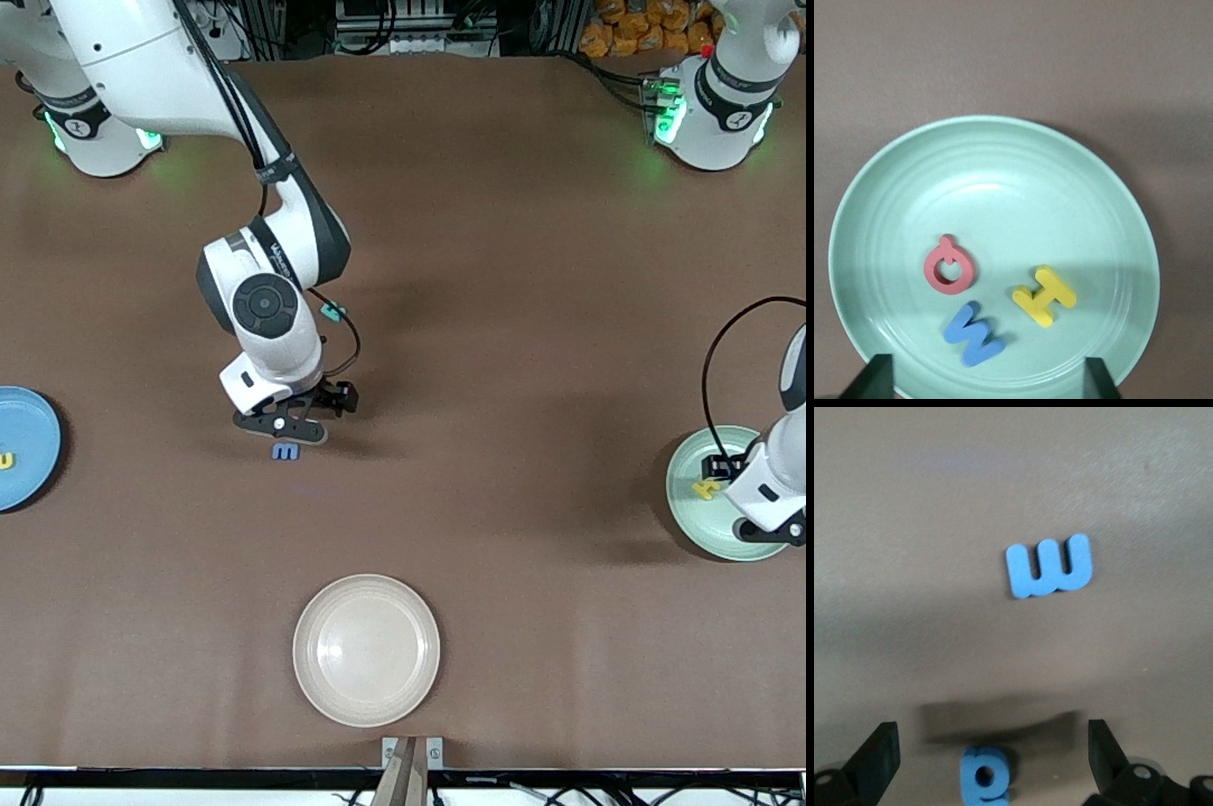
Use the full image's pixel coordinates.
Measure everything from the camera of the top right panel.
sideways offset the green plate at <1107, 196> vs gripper right by 2.5 inches
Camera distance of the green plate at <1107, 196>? 8.2 inches
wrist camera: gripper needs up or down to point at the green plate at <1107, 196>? up
